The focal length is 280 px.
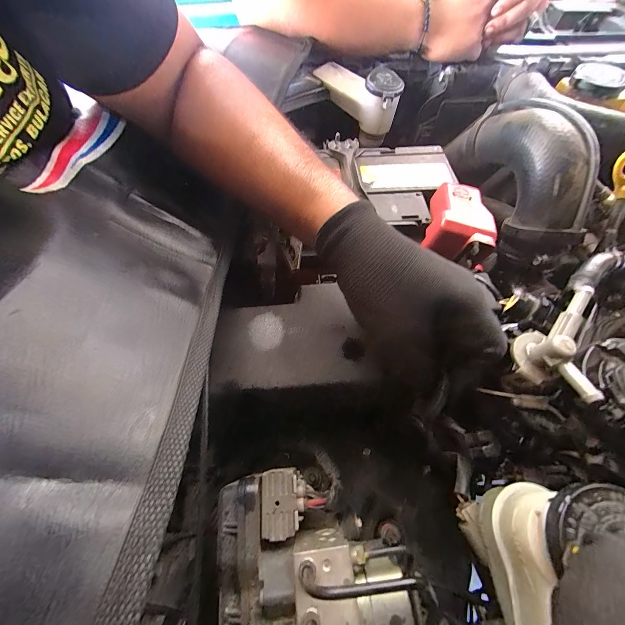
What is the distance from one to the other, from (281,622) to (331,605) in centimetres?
3.3

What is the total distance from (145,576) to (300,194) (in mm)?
209

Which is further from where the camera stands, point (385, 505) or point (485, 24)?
point (485, 24)

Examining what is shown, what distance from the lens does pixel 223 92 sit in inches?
8.89

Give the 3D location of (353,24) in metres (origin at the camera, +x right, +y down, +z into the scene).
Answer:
(0.059, -0.416, 0.401)

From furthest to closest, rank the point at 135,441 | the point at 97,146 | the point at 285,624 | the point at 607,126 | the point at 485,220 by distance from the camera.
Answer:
the point at 607,126
the point at 485,220
the point at 97,146
the point at 285,624
the point at 135,441

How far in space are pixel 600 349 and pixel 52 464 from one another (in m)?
0.29

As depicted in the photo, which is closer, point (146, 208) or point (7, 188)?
point (7, 188)

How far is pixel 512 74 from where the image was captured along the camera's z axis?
0.42m

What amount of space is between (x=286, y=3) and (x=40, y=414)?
0.57 m

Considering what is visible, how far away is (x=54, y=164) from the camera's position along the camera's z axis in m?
0.20

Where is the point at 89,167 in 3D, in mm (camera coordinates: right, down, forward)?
(-170, -111, 212)

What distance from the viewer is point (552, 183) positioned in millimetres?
302

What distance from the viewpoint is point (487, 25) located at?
423 mm

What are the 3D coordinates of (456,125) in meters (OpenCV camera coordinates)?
(0.250, -0.324, 0.482)

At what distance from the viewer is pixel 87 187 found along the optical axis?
0.683ft

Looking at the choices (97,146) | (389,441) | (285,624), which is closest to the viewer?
(285,624)

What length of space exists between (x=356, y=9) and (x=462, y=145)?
0.24 meters

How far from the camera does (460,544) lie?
31.8 centimetres

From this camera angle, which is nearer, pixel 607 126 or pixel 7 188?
pixel 7 188

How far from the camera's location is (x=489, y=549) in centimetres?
17.2

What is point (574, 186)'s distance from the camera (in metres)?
0.30

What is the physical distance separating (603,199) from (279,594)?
0.55m
